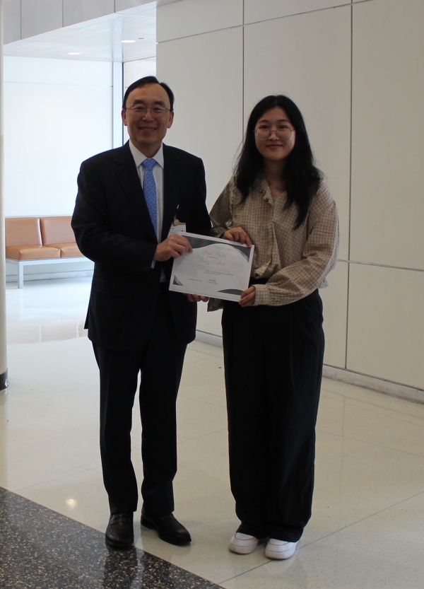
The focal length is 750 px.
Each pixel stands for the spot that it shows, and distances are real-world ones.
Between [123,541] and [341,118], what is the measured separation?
12.3ft

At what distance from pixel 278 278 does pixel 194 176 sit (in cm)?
61

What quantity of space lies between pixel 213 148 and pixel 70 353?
89.7 inches

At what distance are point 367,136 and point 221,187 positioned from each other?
5.81ft

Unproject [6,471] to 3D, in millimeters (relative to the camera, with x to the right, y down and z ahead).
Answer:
(-1096, 943, 4027)

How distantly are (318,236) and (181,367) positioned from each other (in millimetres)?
853

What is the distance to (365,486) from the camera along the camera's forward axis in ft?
12.8

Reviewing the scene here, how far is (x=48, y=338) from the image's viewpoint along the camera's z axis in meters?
7.37

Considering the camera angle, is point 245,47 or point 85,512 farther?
point 245,47

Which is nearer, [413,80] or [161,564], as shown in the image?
[161,564]

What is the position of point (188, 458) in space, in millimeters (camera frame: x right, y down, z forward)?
(-134, 927, 4266)

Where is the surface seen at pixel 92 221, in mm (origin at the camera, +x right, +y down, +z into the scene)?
(-476, -291, 3016)

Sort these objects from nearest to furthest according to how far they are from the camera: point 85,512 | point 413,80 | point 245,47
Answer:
point 85,512 → point 413,80 → point 245,47

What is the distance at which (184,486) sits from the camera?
3.88 m

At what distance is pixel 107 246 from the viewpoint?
2.94 m

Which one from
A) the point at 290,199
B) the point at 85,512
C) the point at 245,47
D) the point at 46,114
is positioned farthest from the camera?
the point at 46,114

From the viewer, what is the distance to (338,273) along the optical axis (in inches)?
232

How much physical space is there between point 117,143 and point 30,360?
6343 mm

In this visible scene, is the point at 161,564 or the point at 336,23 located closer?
the point at 161,564

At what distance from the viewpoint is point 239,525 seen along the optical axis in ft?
10.7

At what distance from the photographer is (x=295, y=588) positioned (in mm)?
2891

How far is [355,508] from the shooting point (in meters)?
3.65

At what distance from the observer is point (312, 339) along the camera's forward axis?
3020 millimetres
